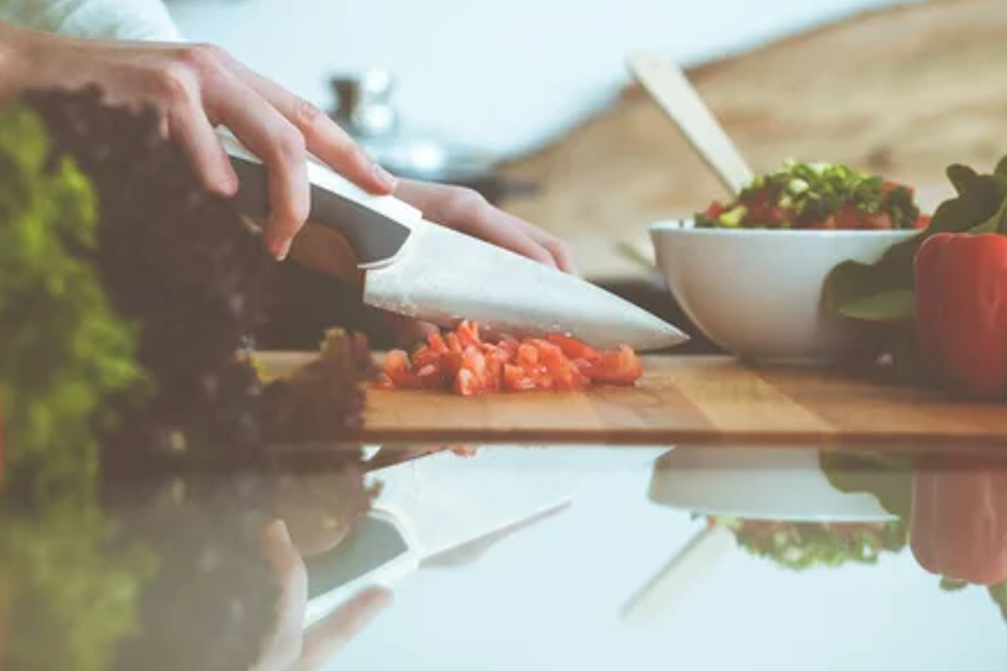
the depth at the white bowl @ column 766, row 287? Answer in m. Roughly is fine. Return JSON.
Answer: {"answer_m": 1.6}
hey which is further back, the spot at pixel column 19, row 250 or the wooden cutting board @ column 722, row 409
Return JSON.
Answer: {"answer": "wooden cutting board @ column 722, row 409"}
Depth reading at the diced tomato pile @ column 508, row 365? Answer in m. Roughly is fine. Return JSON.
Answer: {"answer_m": 1.4}
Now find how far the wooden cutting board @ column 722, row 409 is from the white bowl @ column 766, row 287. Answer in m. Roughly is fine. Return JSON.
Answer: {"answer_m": 0.2}
